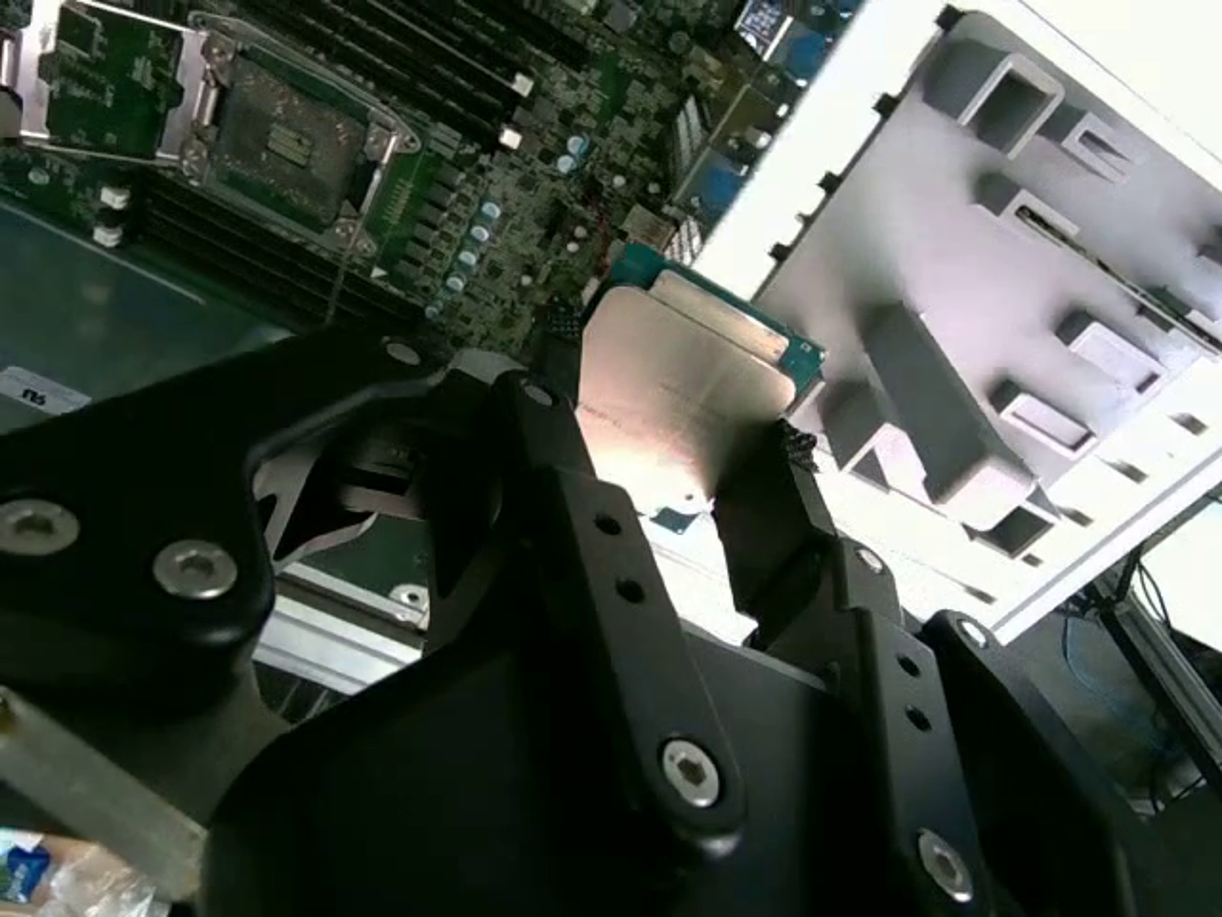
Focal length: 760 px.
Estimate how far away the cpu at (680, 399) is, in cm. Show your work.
Actual size: about 4.0 cm
Opposite edges: (580, 340), (751, 441)
Apparent size = sqrt((751 - 580)^2 + (441 - 340)^2) = 199 px
Depth = focal length * actual size / apparent size = 760 * 4.0 / 199 = 15.3 cm
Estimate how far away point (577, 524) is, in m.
0.083
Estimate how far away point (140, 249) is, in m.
0.365
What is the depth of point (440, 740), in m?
0.063
